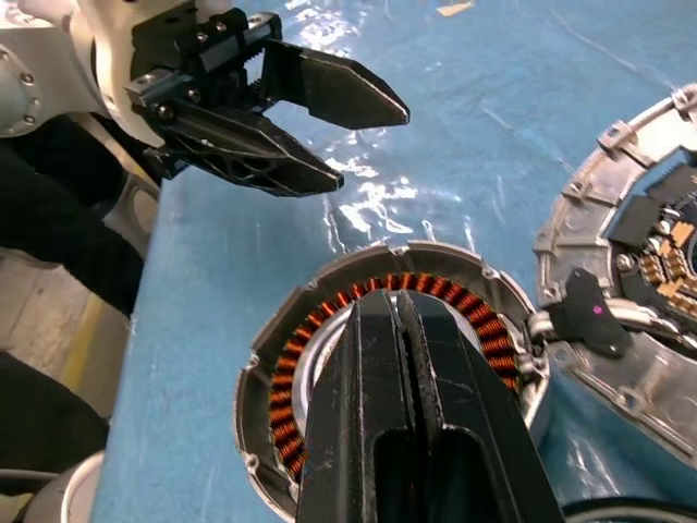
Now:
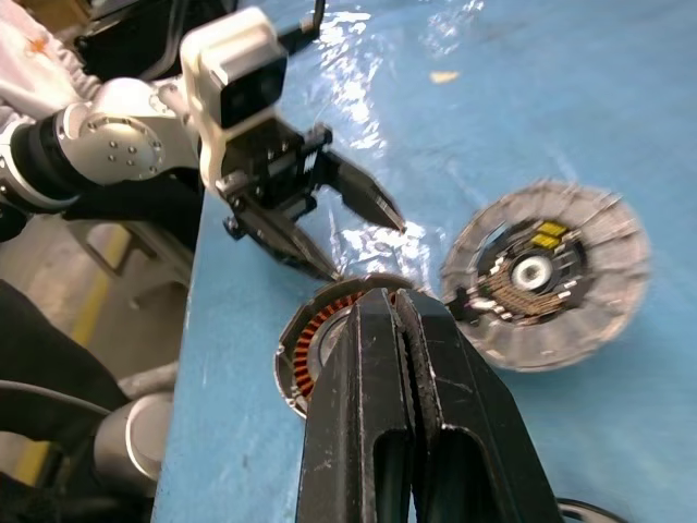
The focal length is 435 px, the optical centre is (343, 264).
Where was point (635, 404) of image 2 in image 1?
out of view
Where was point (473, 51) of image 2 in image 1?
out of view
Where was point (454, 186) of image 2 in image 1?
[496, 130]
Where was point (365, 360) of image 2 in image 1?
on the gripper
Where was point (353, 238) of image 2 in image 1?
[356, 215]
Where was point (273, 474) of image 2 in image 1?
out of view
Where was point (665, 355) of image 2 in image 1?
out of view
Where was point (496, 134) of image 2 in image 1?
[542, 59]
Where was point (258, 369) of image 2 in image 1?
[223, 432]
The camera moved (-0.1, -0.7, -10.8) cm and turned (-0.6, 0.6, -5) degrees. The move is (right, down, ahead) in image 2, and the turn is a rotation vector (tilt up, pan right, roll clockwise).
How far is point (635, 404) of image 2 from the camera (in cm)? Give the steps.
Same point in image 1: out of view, so can't triangulate
Depth ≈ 20.4 cm
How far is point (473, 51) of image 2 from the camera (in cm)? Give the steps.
Same point in image 1: out of view, so can't triangulate
Depth ≈ 48.9 cm
